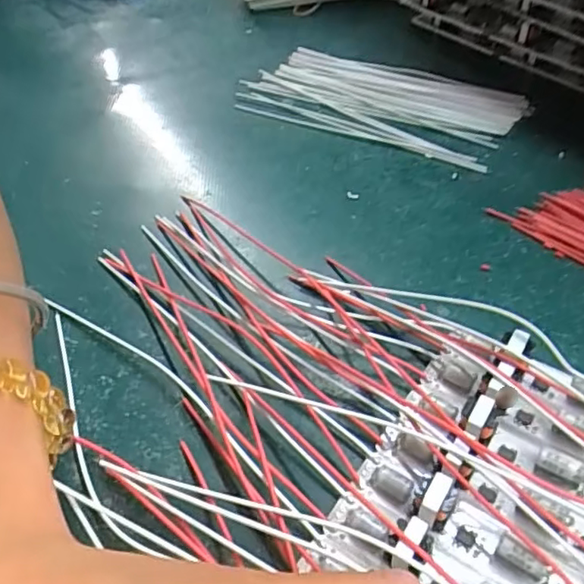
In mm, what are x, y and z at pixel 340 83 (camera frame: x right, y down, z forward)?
(28, -120, 337)

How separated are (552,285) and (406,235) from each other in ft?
0.20

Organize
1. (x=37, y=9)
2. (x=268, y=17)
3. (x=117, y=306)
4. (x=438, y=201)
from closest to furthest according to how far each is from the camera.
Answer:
(x=117, y=306), (x=438, y=201), (x=268, y=17), (x=37, y=9)

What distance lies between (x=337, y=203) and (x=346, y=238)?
2.4 centimetres

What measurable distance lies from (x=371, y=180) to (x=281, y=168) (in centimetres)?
4.4

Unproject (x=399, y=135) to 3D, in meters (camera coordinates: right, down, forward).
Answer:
(0.055, -0.080, 0.300)

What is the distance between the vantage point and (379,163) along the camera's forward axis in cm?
28.3

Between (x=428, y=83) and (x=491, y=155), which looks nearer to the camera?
(x=491, y=155)

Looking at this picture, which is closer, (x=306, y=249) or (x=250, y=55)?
(x=306, y=249)

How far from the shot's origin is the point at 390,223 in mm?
254

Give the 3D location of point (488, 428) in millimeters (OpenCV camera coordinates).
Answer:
(57, 40, 173)

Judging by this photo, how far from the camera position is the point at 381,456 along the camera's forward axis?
18.0 centimetres

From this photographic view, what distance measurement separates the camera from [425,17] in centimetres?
36.2

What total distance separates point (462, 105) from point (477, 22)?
0.07 meters

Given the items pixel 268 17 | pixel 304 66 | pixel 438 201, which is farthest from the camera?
pixel 268 17

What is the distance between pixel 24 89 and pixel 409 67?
0.766ft

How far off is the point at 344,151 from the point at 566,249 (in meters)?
0.11

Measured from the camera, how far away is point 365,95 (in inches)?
12.89

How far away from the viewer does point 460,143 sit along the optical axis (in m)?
0.29

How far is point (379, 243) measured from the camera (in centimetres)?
24.7

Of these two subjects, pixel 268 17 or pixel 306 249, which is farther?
pixel 268 17

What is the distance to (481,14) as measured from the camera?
34.4cm

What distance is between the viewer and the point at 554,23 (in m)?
0.31
